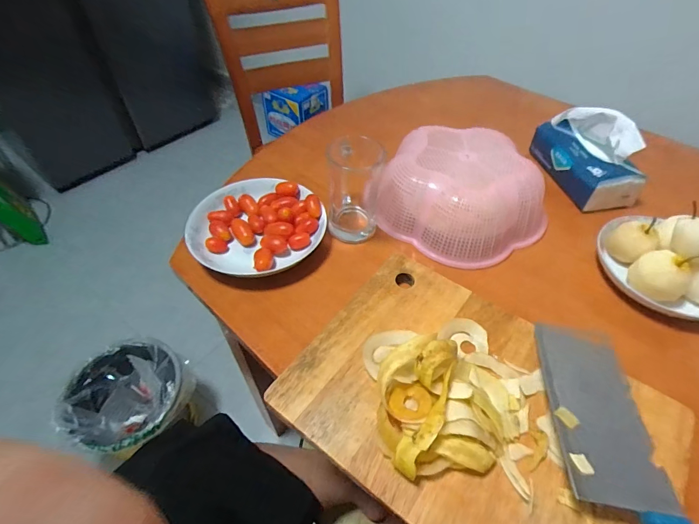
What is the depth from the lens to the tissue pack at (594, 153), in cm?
61.3
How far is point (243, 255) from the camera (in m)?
0.524
